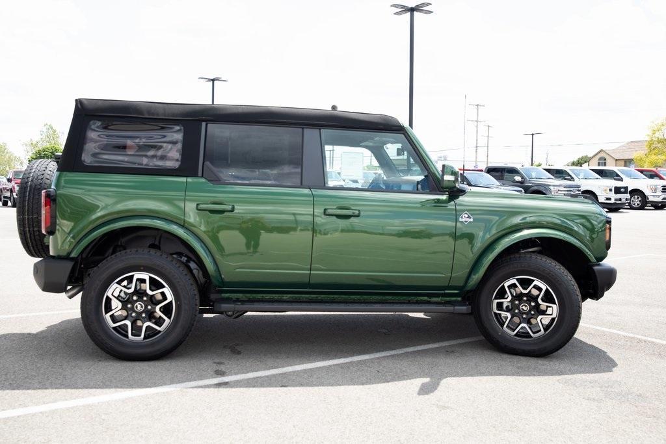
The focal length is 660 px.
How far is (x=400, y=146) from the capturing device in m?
5.25

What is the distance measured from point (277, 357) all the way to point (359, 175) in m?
1.53

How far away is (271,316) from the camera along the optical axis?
21.5 ft

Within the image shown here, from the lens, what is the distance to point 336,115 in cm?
519

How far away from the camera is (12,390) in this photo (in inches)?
163

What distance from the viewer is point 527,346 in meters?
5.08

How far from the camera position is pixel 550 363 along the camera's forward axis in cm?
498

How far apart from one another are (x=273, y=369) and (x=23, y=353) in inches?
75.5

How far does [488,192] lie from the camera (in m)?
5.31

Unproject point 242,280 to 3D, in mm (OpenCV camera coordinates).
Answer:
(-677, 440, 4977)

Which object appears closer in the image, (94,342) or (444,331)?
(94,342)

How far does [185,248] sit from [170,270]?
0.94ft

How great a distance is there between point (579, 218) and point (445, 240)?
1.13 metres

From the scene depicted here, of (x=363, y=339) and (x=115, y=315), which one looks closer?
(x=115, y=315)

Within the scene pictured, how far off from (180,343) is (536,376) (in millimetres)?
2558

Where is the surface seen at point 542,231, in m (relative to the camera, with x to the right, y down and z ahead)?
(1.62, 0.08, 5.13)

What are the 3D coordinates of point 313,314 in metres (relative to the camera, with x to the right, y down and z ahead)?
(-0.20, 0.93, 6.63)

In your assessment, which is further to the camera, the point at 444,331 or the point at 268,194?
the point at 444,331

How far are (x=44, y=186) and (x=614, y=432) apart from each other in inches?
169

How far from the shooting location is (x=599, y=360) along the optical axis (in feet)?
16.6

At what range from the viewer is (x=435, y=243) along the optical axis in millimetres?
5031
